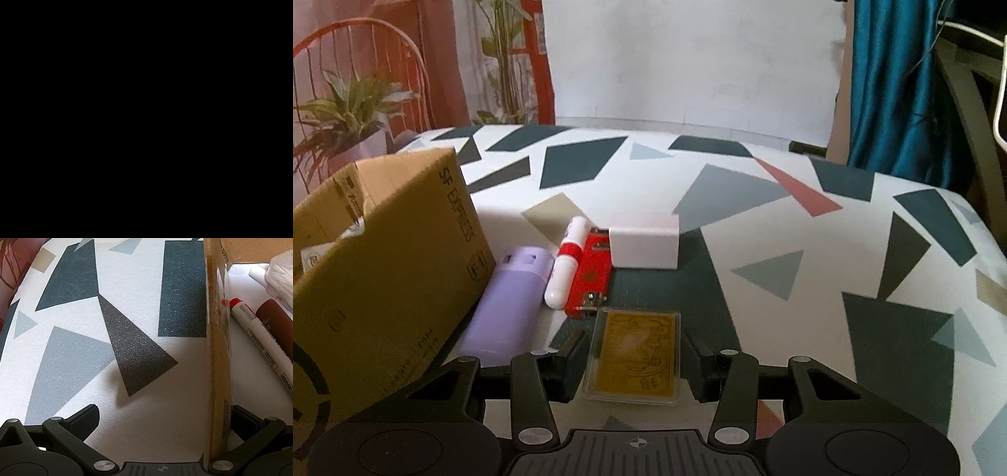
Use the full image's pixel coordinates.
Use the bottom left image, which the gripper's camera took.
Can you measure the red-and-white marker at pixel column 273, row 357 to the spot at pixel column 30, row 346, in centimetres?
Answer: 28.5 centimetres
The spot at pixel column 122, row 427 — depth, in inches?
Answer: 7.0 inches
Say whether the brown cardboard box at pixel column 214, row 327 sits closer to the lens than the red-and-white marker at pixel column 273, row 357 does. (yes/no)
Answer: yes
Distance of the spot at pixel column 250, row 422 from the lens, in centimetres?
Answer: 9.6 centimetres
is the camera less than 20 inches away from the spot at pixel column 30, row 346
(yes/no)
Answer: yes
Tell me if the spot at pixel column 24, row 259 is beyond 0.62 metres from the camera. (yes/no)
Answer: no
